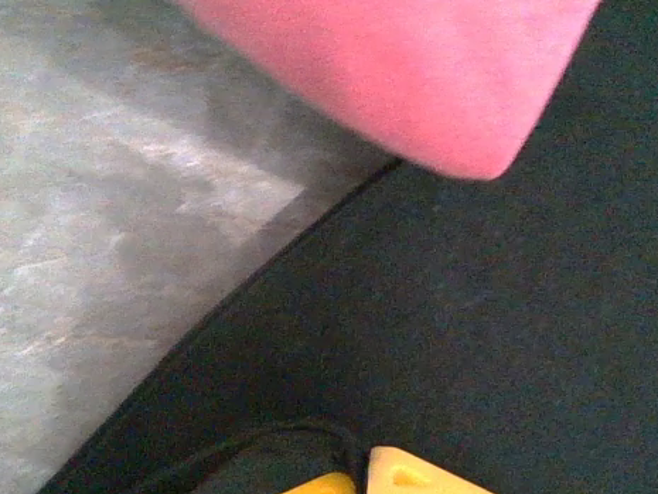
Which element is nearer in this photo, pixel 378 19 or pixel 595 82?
pixel 378 19

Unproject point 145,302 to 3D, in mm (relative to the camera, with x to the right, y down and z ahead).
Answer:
(-55, 17, 170)

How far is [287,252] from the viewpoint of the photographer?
0.18 m

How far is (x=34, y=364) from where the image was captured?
6.41 inches

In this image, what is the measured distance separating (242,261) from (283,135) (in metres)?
0.04

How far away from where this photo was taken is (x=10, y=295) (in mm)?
160

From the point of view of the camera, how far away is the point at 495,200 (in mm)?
200

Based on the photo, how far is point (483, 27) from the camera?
100mm

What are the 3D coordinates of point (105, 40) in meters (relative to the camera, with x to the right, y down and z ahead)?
(-0.063, -0.058, 0.163)

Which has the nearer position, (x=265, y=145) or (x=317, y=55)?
(x=317, y=55)

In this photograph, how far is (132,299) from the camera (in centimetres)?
16.9

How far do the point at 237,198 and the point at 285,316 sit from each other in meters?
0.04

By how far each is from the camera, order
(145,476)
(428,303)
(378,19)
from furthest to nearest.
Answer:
(428,303) > (145,476) > (378,19)

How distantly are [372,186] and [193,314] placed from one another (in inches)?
2.80

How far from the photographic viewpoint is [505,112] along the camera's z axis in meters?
0.11

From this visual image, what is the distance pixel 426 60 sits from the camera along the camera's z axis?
102 millimetres

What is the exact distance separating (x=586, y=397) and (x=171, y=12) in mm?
204
